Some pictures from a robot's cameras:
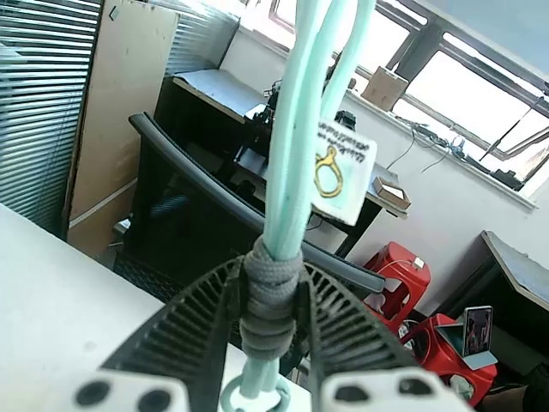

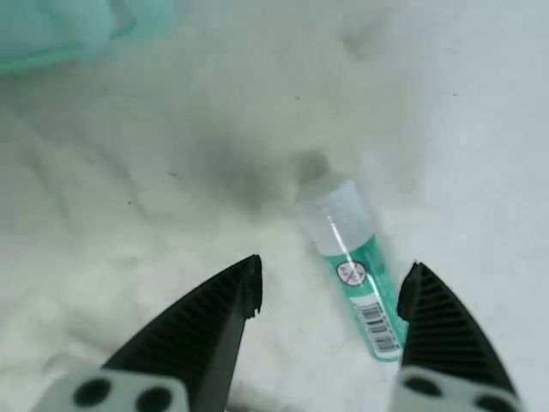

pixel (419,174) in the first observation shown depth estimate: 2.07 metres
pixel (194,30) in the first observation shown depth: 1.51 metres
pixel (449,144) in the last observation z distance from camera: 0.15 metres
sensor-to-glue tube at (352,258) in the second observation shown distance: 0.15 metres
